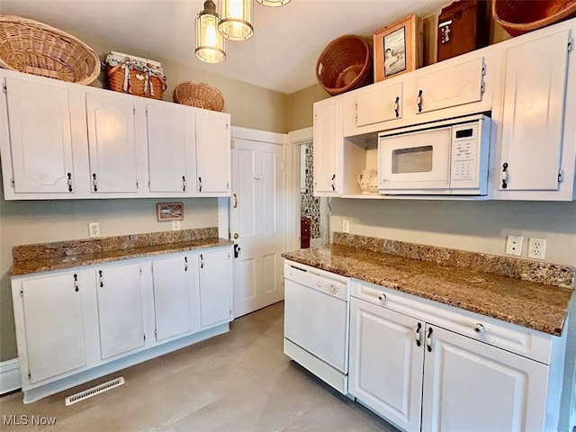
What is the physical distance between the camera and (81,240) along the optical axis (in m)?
2.40

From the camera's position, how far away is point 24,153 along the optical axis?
1.95 metres

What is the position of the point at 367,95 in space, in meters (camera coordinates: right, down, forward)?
(0.59, -0.88, 2.14)

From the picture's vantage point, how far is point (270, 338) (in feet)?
9.55

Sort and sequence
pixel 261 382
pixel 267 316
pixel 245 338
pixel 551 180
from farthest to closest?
pixel 267 316 → pixel 245 338 → pixel 261 382 → pixel 551 180

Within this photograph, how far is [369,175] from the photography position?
2.31 m

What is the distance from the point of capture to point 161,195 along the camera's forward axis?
8.35 feet

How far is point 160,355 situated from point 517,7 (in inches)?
140

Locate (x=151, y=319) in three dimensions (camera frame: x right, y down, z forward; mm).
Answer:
(-1150, 869, 2457)

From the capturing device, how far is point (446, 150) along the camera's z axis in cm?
167

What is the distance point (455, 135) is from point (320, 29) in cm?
135

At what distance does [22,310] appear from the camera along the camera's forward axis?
1915mm

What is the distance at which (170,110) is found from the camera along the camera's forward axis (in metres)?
2.53

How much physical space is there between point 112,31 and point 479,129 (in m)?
2.69

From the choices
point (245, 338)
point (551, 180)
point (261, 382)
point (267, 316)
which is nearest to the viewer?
point (551, 180)

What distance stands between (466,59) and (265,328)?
285 centimetres

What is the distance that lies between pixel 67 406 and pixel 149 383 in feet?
1.66

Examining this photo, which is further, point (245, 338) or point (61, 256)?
point (245, 338)

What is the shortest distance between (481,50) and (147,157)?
2439mm

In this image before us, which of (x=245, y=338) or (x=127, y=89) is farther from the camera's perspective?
(x=245, y=338)

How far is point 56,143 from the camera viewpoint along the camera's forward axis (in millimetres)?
2045

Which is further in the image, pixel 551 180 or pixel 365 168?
pixel 365 168

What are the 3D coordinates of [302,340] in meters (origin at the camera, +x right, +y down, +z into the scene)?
(0.12, 0.98, 2.29)
